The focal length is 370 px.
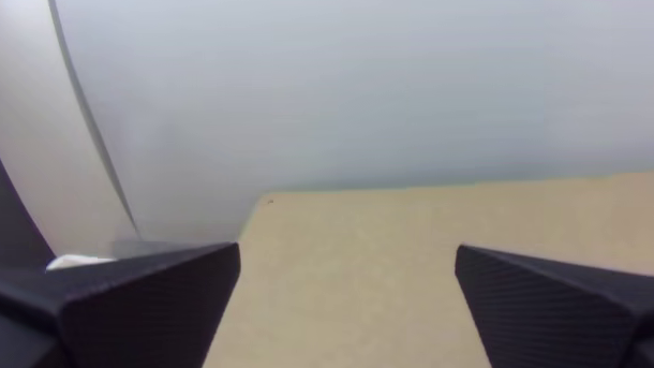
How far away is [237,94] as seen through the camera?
1.931ft

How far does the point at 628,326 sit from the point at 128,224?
0.969 m

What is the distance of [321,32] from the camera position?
512mm

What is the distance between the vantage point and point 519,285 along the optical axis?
7.3 centimetres

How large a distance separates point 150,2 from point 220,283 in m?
0.594

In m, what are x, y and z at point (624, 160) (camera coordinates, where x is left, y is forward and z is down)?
(-0.563, 0.535, -0.035)

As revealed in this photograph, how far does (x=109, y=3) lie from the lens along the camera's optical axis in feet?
1.707

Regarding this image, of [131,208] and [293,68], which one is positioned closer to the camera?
[293,68]

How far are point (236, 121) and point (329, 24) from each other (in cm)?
23.3

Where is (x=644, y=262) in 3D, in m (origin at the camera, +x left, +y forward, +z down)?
(-0.422, 0.352, 0.115)

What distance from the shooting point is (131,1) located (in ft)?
1.690

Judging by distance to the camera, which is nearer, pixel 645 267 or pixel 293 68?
pixel 645 267

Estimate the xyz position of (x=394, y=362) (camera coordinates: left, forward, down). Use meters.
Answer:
(-0.068, 0.352, 0.187)

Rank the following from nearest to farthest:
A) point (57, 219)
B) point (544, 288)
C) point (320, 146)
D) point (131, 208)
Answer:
point (544, 288) < point (320, 146) < point (131, 208) < point (57, 219)

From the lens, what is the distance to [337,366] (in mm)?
360

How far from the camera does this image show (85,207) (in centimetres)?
84.3

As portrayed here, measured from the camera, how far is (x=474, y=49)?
494mm

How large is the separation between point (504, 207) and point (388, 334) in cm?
27.4

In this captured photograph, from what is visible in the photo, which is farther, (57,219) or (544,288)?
(57,219)

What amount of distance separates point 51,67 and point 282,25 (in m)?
0.554

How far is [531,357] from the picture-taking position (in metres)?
0.066

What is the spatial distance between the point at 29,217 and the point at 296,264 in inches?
42.36

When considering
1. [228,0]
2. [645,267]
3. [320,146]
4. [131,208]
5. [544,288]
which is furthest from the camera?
[131,208]
